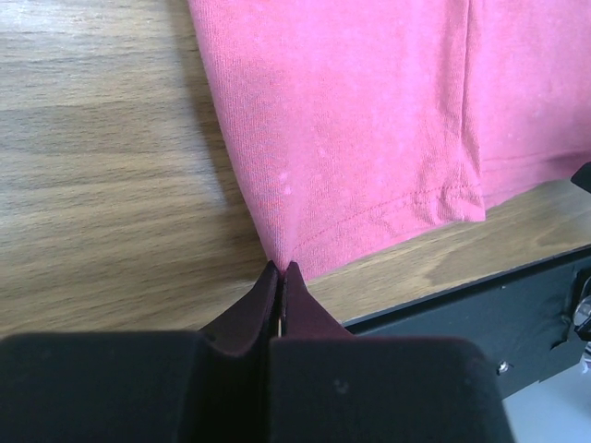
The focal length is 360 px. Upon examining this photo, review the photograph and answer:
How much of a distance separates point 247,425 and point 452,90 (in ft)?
0.56

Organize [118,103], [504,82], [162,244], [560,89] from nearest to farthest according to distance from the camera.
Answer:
[118,103] < [162,244] < [504,82] < [560,89]

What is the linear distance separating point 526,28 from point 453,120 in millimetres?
65

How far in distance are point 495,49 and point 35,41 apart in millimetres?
195

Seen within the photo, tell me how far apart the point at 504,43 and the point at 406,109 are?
2.74 inches

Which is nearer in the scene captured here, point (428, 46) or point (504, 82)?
point (428, 46)

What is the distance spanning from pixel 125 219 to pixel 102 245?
12 millimetres

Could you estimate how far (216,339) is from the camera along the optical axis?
2.91 inches

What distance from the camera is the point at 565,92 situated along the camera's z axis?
21.5 cm

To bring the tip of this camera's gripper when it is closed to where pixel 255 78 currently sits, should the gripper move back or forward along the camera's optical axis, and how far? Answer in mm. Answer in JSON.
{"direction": "back", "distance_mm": 19}

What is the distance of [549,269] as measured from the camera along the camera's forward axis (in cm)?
28.1

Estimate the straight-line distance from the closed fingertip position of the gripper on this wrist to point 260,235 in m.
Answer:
0.02

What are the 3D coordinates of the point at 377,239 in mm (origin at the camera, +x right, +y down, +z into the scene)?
(40, 7, 181)

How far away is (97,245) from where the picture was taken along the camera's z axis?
0.425 ft

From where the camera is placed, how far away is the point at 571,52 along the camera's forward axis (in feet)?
0.68

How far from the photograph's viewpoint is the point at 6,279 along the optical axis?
0.12 meters

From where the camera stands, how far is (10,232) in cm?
11.6

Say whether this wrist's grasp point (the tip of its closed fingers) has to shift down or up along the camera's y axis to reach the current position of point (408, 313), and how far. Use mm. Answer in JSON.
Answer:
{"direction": "down", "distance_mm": 36}

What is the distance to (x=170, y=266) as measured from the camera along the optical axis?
0.14 metres

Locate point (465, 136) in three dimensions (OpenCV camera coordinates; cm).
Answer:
(8.7, -4.6, 18.5)

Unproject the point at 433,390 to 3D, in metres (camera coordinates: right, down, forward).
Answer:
(0.011, 0.014, 0.030)

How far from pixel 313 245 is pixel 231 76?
0.258 feet

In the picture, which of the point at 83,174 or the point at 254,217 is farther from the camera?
the point at 254,217

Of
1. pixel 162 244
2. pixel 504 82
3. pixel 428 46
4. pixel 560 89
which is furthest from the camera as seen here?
pixel 560 89

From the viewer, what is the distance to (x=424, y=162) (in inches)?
7.06

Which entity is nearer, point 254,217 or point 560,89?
point 254,217

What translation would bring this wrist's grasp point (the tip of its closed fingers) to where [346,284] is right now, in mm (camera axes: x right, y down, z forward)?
(32, 12, 42)
